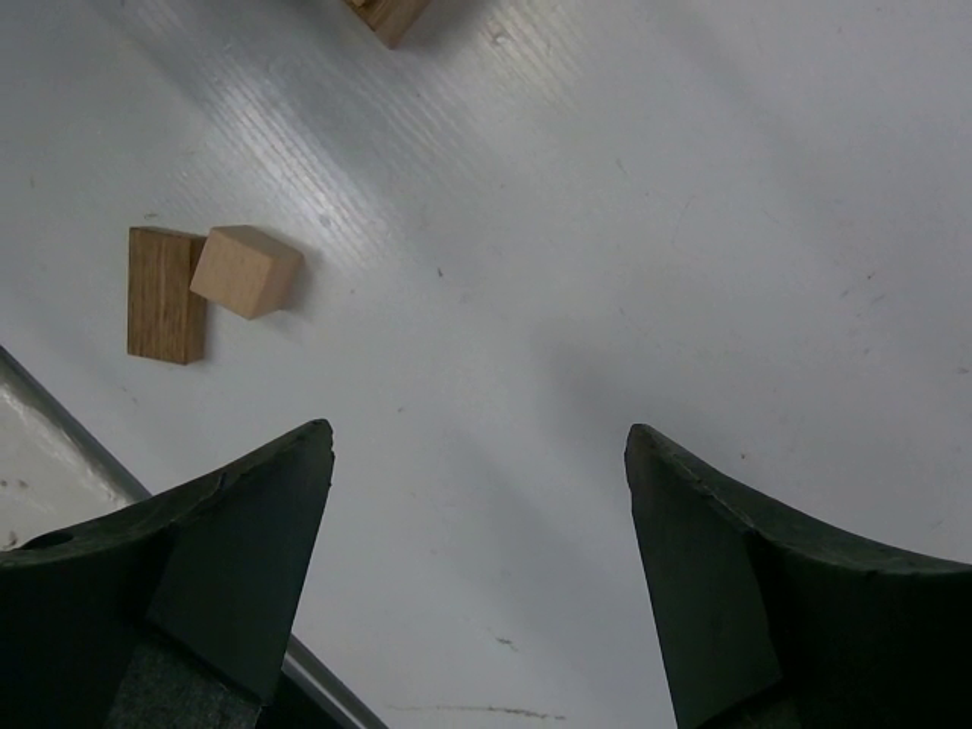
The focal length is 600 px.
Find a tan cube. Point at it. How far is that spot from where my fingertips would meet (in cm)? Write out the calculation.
Where the fingertips would meet: pixel (476, 435), depth ≈ 14.9 cm
Tan cube: pixel (248, 269), depth ≈ 24.6 cm
Ahead = object depth - fingertip depth = 24.6 - 14.9 = 9.7 cm
Right of the fingertips ≈ -9.8 cm
Down from the fingertips ≈ -5.6 cm
Total distance = √(ahead² + right² + down²) = √(9.7² + (-9.8)² + (-5.6)²) = 14.9 cm
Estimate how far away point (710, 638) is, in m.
0.089
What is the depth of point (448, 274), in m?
0.269
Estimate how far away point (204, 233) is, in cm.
27.4
